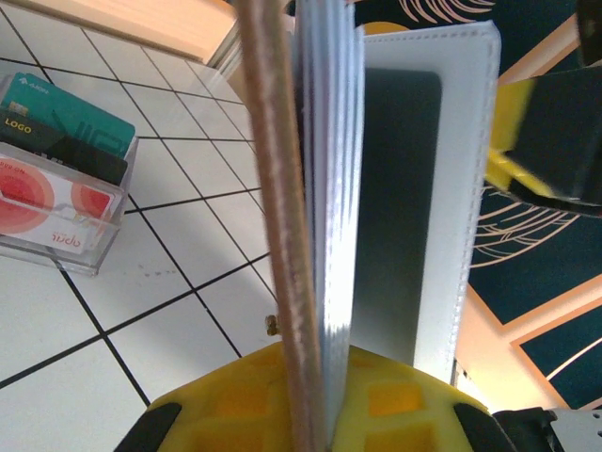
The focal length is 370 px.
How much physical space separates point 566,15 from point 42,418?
0.78m

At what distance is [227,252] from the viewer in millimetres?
432

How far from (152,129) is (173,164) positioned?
2.34 inches

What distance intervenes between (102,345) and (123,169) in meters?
0.14

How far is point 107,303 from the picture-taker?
0.29 m

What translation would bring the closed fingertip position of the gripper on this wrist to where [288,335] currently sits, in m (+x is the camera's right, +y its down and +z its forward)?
(-0.003, -0.019, -0.041)

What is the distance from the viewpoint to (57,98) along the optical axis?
0.961ft

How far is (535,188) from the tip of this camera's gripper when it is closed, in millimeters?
155

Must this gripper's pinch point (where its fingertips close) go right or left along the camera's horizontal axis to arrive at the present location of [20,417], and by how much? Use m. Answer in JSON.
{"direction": "left", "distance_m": 0.163}

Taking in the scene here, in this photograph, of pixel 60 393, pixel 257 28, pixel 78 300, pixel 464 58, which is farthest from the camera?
pixel 78 300

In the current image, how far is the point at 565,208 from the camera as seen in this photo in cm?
20.6

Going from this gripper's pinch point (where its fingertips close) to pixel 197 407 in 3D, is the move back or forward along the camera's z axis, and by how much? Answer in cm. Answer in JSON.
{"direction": "back", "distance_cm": 2.9}

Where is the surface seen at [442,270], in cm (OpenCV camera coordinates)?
(3.6, 1.1, 9.4)

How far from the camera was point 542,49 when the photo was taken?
1.864 feet

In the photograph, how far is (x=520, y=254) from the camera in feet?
2.09

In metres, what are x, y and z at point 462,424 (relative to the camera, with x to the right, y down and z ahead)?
(0.026, 0.031, 0.058)

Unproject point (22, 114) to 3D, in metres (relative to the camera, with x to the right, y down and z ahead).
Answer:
(-0.209, -0.086, 0.278)

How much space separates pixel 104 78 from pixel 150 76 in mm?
93

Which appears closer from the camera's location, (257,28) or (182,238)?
(257,28)

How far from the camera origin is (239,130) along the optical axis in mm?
661

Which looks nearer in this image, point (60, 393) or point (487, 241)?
point (60, 393)

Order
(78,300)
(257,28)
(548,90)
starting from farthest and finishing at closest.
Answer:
(78,300)
(548,90)
(257,28)

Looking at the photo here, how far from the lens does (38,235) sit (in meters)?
0.27

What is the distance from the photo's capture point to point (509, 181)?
9.18 inches

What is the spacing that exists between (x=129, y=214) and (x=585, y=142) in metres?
0.36

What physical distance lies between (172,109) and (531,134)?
0.49 meters

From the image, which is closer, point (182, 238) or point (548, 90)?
point (548, 90)
